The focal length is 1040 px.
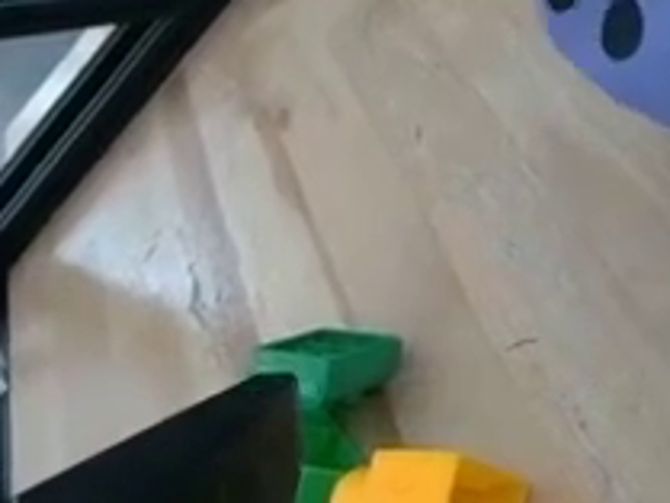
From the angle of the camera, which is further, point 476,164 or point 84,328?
point 84,328

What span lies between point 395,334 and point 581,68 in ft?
0.47

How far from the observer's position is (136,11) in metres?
0.65

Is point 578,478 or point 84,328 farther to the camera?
point 84,328

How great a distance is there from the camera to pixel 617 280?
311 mm

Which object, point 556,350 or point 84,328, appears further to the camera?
point 84,328

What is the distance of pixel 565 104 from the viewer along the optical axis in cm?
36.7

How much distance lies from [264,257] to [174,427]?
39.0 centimetres

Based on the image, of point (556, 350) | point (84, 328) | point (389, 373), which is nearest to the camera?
point (556, 350)

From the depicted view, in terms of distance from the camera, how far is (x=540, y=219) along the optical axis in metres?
0.35

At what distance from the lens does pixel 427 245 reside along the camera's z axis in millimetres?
395

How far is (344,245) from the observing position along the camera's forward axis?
17.31 inches

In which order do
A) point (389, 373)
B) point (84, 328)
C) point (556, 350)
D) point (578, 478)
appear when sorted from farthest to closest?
1. point (84, 328)
2. point (389, 373)
3. point (556, 350)
4. point (578, 478)

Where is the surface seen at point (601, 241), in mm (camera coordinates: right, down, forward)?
(86, -3, 324)

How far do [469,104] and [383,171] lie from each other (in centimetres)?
5.0

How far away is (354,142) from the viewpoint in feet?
1.54

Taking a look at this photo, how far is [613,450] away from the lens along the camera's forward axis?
285 mm

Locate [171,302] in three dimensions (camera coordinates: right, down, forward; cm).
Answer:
(-7.6, 2.5, 53.6)

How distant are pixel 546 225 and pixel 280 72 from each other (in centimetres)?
24.7

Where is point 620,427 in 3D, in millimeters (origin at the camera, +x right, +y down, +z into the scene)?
(81, 51, 287)

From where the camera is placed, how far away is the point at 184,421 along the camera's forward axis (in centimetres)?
9.5

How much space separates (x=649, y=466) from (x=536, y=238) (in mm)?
99
